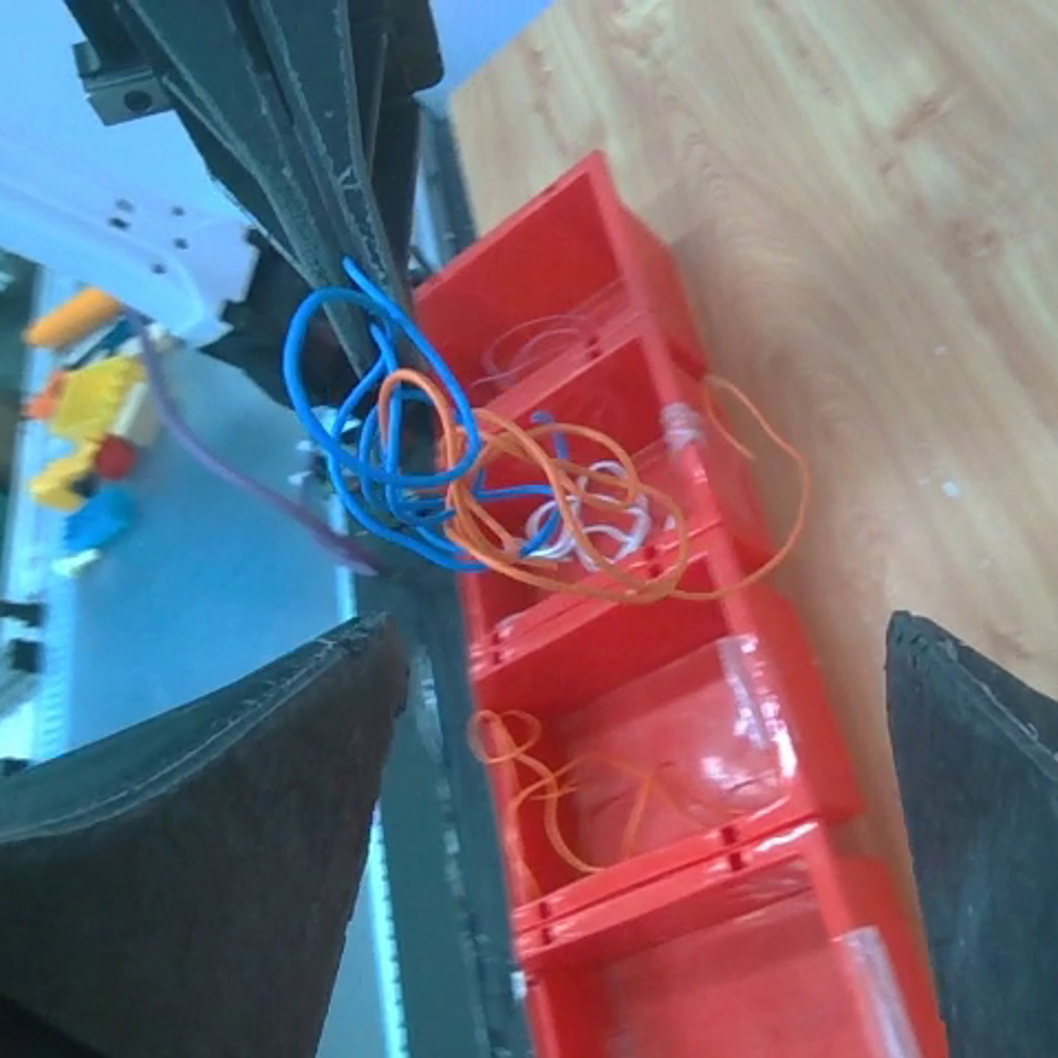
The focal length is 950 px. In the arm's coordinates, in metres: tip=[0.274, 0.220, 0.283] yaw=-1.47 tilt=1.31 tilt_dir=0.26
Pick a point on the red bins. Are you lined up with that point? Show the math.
Red bins: at (563, 232)
Spot straight below the gripper: (1017, 800)
Gap right in the image ≈ -0.192 m
Gap up in the image ≈ 0.314 m
Image right, in the arm's axes = (cos(yaw), sin(yaw)) = (cos(-1.47), sin(-1.47)) = (0.101, -0.995)
Image up, in the arm's axes = (-sin(yaw), cos(yaw)) = (0.995, 0.101)
Move = gap right × image right + gap up × image up = -0.192 × (0.101, -0.995) + 0.314 × (0.995, 0.101) = (0.293, 0.223) m
Target = tip + move = (0.274, 0.220) + (0.293, 0.223) = (0.567, 0.443) m
Length of the move = √(0.293² + 0.223²) = 0.368 m
Lined up (within 0.02 m)? 0.368 ≥ 0.02, so no
